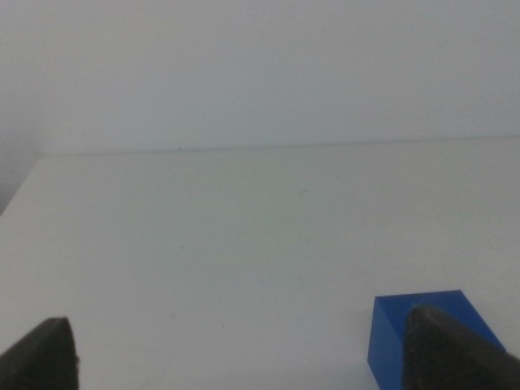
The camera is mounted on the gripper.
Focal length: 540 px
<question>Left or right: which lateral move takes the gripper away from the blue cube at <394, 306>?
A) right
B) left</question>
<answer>B) left</answer>
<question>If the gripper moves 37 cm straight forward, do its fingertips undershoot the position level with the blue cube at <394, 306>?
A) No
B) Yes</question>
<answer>A) No</answer>
